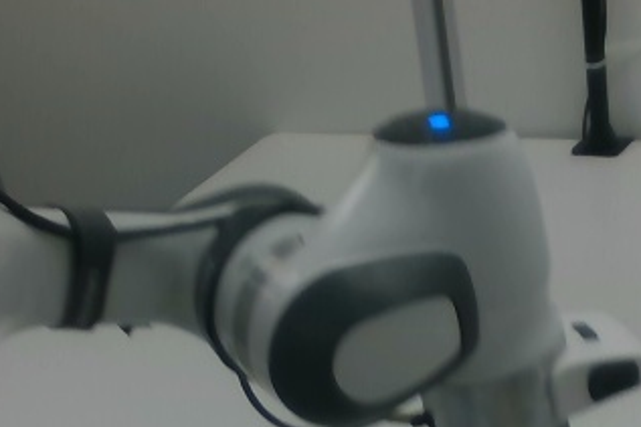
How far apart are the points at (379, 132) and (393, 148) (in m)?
0.025
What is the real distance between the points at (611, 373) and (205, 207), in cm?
24.4
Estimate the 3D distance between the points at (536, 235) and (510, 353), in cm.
6.3
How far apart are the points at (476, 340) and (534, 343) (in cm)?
3.6
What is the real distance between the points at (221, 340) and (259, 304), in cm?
5.7
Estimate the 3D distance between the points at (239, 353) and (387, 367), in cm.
8.1
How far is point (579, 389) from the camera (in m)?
0.678
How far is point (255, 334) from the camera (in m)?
0.603
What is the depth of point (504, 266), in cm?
62.2
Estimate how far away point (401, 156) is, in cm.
60.1
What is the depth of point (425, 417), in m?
0.699
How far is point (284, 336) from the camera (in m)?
0.588
